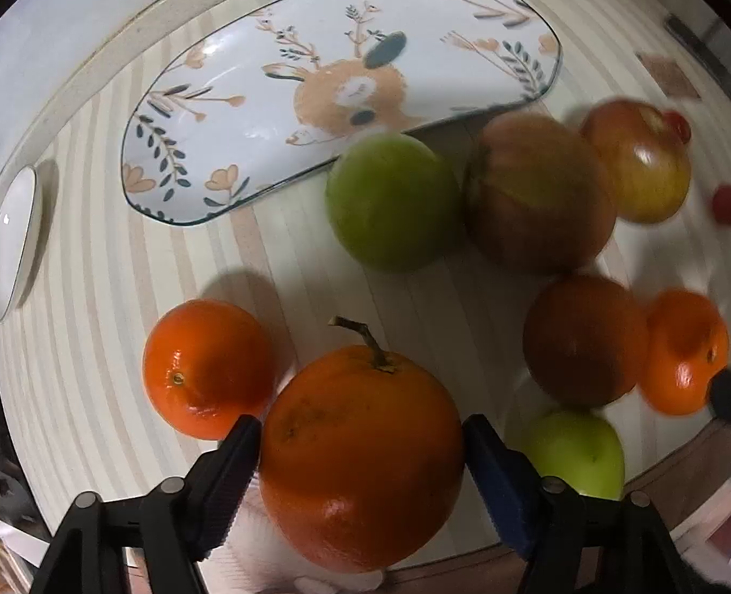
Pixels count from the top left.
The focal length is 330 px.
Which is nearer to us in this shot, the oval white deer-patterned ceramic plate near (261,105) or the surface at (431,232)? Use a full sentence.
The oval white deer-patterned ceramic plate near (261,105) and the surface at (431,232) differ in depth, and the closer of them is the surface at (431,232).
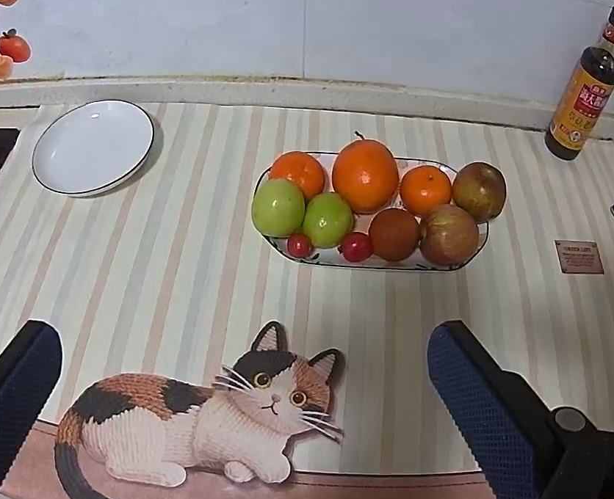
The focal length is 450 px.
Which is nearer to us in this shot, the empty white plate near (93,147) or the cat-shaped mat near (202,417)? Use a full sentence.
The empty white plate near (93,147) and the cat-shaped mat near (202,417) differ in depth, and the closer of them is the cat-shaped mat.
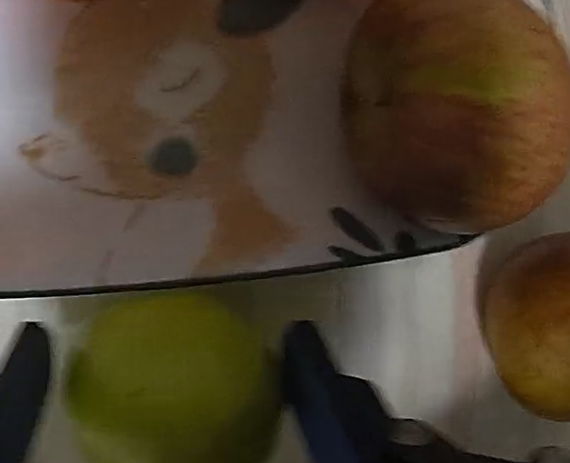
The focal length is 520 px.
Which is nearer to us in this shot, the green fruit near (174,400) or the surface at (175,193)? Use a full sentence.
The green fruit near (174,400) and the surface at (175,193) differ in depth, and the closer of them is the green fruit near (174,400).
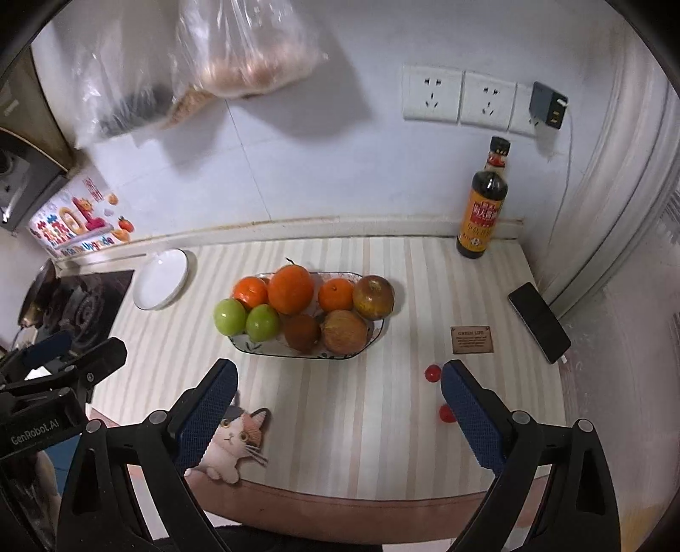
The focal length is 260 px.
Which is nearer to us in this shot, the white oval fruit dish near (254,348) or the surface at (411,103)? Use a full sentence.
The white oval fruit dish near (254,348) and the surface at (411,103) differ in depth, and the closer of them is the surface at (411,103).
